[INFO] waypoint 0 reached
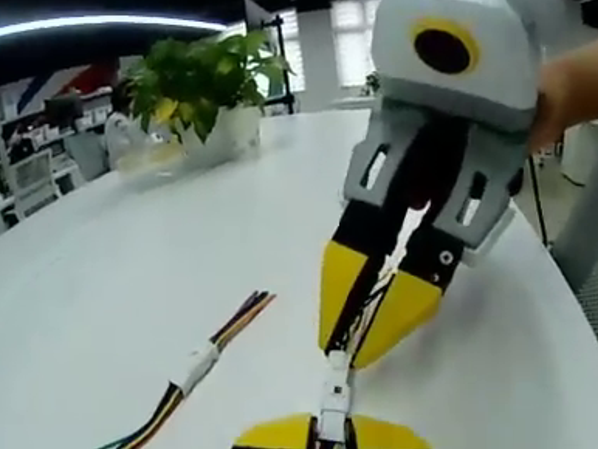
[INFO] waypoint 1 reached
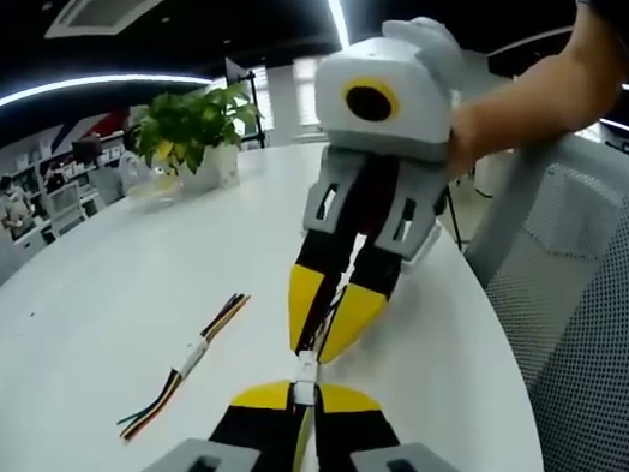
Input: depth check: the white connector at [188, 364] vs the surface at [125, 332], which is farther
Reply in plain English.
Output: It's the surface at [125, 332].
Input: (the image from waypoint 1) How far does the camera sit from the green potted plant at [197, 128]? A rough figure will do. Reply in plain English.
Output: 57 centimetres or so.
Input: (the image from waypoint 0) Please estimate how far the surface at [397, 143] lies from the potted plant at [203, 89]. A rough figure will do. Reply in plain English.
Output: It comes to 58 centimetres.
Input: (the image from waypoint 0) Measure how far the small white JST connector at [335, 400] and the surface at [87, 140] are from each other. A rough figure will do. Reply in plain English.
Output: Approximately 261 centimetres.
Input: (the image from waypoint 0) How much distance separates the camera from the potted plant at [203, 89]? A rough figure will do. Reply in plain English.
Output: Its depth is about 62 centimetres.
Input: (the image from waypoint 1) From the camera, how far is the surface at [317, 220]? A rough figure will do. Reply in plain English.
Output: It's 15 centimetres away.
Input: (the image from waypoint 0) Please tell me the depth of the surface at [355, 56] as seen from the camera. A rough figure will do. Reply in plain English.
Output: Maybe 450 centimetres.
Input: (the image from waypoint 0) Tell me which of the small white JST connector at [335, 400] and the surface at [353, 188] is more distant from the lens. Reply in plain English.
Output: My answer is the surface at [353, 188].
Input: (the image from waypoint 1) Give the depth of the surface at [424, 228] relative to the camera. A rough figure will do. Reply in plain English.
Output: The depth is 13 centimetres.
